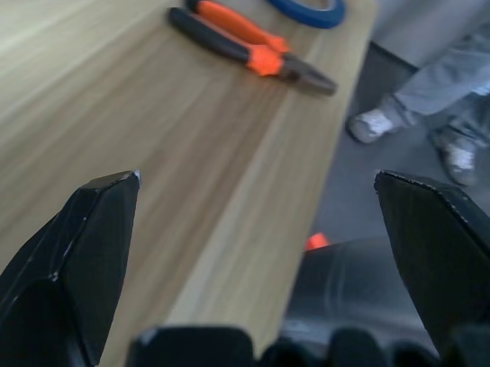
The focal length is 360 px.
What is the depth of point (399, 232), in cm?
9.0
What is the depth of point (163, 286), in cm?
17.9
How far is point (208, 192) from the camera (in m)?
0.220
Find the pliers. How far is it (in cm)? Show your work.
Position in the image: (216, 27)
Opposite edges: (176, 7), (336, 87)
Apparent span = sqrt((336 - 176)^2 + (87 - 7)^2) = 179 px
Physical span: about 15.3 cm
Distance = focal length * physical span / apparent span = 360 * 15.3 / 179 = 30.8 cm
